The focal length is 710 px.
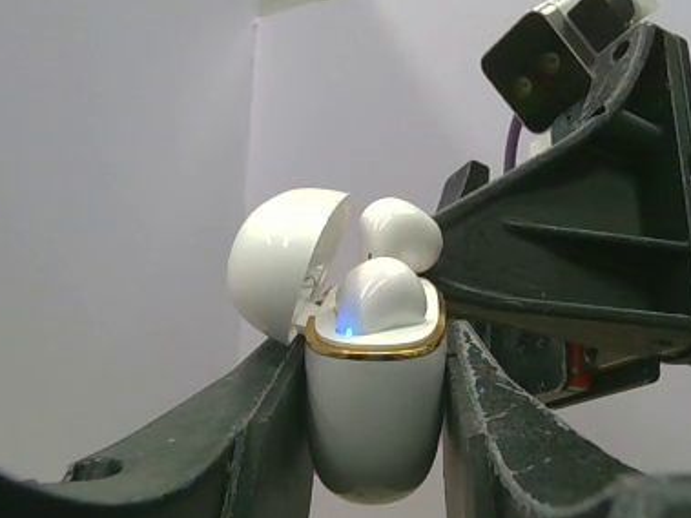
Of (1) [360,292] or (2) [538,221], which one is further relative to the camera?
(2) [538,221]

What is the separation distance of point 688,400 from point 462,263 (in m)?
0.67

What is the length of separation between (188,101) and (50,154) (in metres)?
0.23

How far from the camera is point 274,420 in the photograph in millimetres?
96

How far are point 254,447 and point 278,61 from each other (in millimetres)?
1018

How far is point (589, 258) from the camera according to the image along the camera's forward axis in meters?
0.18

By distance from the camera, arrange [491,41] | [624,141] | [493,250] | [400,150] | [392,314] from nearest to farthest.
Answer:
[392,314] < [493,250] < [624,141] < [491,41] < [400,150]

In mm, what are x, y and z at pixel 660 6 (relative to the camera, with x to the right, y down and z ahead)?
(354, -284, 751)

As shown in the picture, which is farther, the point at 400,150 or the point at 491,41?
the point at 400,150

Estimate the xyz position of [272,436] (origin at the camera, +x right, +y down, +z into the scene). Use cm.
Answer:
(-0.9, 2.3, 9.3)

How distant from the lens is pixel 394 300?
111mm

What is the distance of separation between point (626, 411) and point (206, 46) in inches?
28.20

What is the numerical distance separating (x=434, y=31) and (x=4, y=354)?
2.033ft

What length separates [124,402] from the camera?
87.8 cm

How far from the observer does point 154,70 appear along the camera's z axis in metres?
0.91

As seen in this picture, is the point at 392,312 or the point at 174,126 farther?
the point at 174,126

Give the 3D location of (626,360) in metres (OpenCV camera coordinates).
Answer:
(0.085, 0.031, 0.210)

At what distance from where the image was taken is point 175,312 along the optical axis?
3.110 feet

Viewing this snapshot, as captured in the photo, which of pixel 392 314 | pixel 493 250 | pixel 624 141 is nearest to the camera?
pixel 392 314

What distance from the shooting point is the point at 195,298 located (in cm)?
97.7

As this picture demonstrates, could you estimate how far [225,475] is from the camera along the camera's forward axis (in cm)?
7.5

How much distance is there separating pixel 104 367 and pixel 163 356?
3.53 inches

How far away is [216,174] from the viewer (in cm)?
101.1
